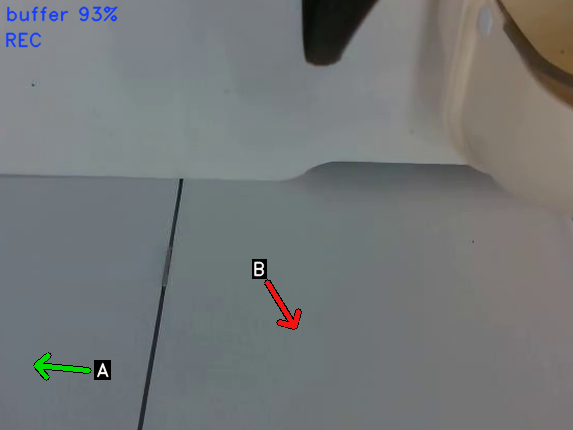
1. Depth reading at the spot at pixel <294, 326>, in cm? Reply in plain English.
It's 53.1 cm away.
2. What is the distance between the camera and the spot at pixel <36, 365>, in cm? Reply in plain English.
Depth: 48.7 cm.
